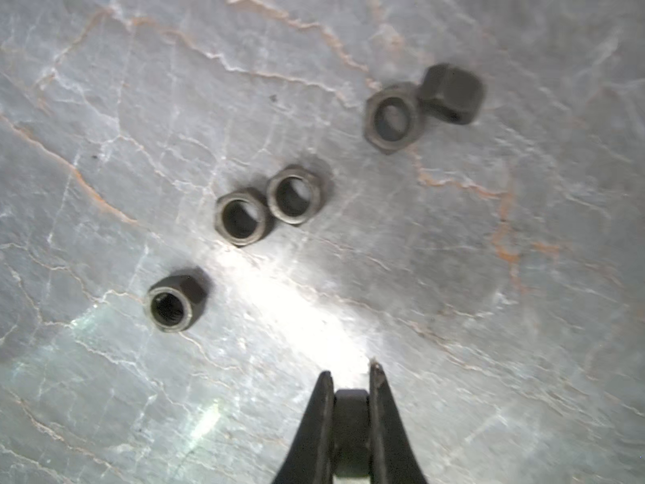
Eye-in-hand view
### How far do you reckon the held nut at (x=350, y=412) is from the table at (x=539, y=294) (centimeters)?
My estimate is 10.2 cm.

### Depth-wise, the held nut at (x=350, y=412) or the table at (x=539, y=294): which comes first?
Looks like the held nut.

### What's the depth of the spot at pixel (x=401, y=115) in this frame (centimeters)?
Estimated at 10.6 cm.

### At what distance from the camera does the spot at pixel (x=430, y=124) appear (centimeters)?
About 10.7 cm.

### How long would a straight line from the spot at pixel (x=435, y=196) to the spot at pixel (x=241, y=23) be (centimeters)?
It comes to 10.0 cm.

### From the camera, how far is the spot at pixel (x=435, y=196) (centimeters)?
Close to 11.3 cm.

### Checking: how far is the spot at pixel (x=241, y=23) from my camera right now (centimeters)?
Depth: 10.6 cm.

